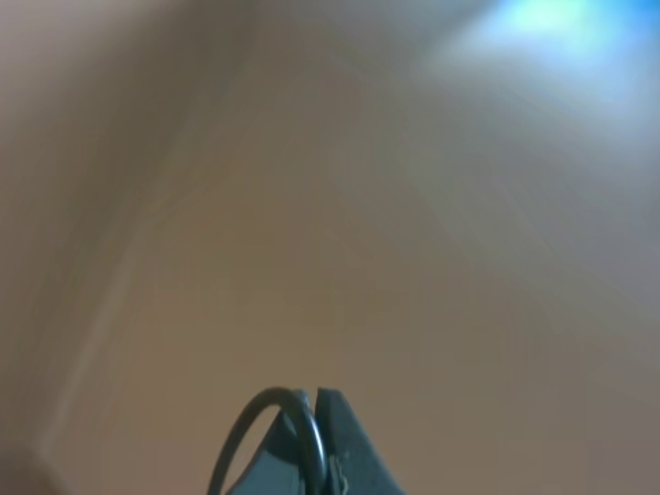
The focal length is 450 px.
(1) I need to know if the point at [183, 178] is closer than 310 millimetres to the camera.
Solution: No.
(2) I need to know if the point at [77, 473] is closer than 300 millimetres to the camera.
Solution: No.
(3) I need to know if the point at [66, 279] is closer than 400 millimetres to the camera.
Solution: No.
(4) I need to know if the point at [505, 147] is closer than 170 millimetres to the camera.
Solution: No.
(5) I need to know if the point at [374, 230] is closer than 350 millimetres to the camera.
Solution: No.
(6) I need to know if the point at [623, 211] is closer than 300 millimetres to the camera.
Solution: No.
